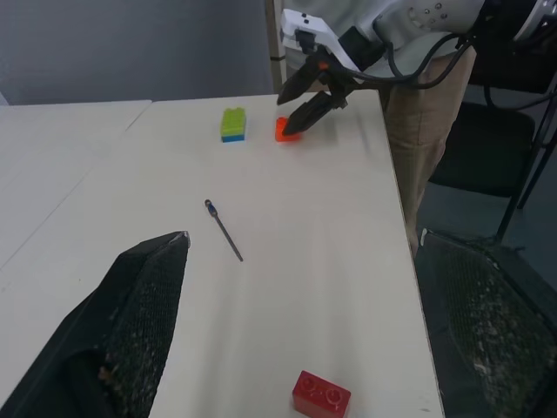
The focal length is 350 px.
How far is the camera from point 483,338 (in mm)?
73

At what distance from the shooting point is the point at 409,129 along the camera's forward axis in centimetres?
76.5

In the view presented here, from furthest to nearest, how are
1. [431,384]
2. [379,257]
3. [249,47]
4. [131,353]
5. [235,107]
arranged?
[249,47] > [235,107] > [379,257] > [431,384] > [131,353]

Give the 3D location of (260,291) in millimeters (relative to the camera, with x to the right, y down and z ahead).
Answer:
(-15, 67, 284)

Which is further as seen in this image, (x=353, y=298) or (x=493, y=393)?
(x=353, y=298)

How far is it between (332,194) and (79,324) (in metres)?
0.330

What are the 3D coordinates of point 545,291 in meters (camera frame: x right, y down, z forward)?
(0.049, 0.015, 0.063)

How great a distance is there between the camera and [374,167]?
40.2cm

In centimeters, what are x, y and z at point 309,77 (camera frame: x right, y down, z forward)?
(3.6, -15.8, 41.2)

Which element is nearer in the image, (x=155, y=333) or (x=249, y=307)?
(x=155, y=333)

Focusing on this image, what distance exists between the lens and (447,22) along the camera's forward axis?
1.156 feet

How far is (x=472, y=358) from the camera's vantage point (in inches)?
3.04

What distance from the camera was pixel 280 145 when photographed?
1.494 ft

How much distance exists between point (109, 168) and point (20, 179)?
121 mm

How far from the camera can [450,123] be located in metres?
0.737

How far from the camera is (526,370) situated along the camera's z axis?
2.45 inches

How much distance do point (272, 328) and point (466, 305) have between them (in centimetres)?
19.7

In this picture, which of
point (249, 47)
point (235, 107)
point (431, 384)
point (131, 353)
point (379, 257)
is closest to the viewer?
point (131, 353)

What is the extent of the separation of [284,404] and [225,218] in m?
0.188

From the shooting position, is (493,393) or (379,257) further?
(379,257)

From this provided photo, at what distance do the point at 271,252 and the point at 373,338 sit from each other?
11.4 cm

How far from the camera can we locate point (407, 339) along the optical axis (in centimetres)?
24.2

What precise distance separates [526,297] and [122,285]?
0.076 meters
